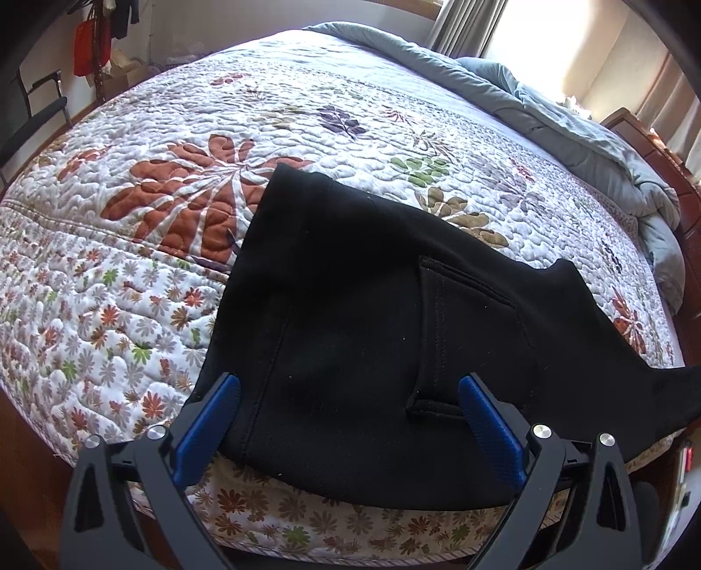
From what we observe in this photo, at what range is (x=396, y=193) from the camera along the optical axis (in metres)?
0.238

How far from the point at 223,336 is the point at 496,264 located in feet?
0.643

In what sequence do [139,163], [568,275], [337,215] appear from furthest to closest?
[568,275], [139,163], [337,215]

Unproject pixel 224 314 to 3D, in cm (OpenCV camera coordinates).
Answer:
(-6.2, 0.8, 12.2)

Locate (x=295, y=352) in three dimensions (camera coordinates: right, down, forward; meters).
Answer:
(-0.026, 0.025, 0.124)

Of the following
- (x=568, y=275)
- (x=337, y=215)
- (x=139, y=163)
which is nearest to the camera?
(x=337, y=215)

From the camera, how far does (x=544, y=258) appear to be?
260mm

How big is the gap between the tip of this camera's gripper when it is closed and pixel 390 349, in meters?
0.023

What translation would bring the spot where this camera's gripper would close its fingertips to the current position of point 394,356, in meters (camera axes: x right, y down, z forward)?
(0.023, -0.005, 0.004)

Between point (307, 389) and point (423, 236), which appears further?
point (423, 236)

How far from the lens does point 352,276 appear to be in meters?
0.148

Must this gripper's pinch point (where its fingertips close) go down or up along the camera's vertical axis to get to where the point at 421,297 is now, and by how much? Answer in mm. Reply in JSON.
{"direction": "up", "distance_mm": 36}

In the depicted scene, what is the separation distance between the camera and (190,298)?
0.458ft

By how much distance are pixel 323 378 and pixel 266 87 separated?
0.451 metres

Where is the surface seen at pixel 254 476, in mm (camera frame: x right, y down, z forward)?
(-46, 85, 102)

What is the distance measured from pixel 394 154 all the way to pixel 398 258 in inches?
7.75

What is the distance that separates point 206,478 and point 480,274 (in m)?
0.211

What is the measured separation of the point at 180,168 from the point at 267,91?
250 millimetres

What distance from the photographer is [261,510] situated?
9.4 centimetres

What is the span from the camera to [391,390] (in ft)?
0.415

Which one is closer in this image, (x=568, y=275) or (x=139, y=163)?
(x=139, y=163)

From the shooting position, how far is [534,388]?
0.152 metres

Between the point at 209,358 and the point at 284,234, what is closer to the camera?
the point at 209,358

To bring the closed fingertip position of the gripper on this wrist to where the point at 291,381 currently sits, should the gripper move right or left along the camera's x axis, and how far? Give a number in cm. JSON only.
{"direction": "left", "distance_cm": 2.6}

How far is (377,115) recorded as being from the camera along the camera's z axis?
34.9cm

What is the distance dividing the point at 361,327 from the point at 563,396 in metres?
0.181

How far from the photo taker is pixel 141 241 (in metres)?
0.146
